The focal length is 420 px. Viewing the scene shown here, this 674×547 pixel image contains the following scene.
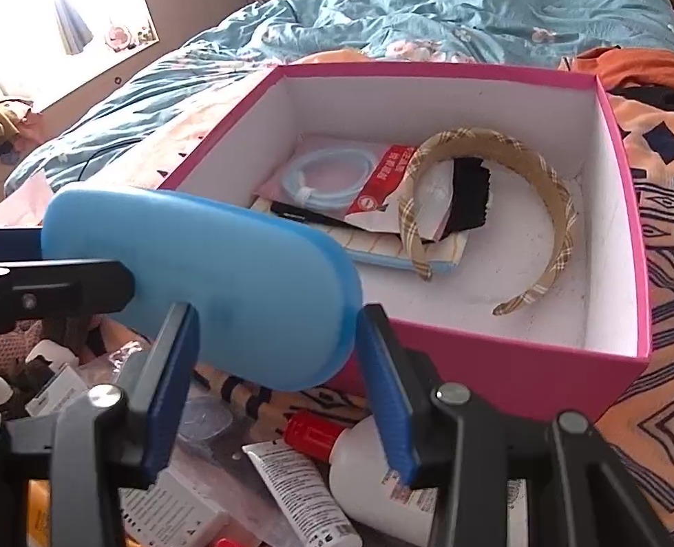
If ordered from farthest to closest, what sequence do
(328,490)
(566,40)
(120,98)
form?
(120,98) > (566,40) > (328,490)

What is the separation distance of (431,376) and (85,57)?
8.950 feet

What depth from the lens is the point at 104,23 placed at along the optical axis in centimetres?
194.9

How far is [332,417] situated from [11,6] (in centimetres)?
258.4

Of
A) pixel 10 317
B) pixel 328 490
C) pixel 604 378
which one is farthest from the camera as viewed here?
pixel 328 490

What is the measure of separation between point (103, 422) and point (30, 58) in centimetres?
261.6

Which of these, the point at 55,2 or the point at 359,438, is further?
the point at 55,2

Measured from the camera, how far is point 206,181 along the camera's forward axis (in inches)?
12.14

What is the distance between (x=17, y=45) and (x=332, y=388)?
254.8cm

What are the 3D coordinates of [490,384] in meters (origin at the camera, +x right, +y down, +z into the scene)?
(0.070, 0.051, 0.178)

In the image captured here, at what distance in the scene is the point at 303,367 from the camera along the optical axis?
0.126 m

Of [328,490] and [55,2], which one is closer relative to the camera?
[328,490]

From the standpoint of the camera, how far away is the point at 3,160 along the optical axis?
1557 mm

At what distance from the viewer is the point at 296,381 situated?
0.129 m

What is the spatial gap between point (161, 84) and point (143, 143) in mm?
620

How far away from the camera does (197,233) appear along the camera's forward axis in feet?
0.421

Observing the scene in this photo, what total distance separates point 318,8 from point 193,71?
1.968ft

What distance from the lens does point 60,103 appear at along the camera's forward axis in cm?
177.0

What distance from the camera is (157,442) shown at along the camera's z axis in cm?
7.2

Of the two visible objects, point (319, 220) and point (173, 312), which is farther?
point (319, 220)

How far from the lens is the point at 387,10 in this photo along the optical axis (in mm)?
1243

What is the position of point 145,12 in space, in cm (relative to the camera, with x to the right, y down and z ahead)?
(-110.3, -153.2, 196.0)

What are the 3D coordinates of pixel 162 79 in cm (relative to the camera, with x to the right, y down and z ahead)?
(-49.4, -55.0, 104.3)
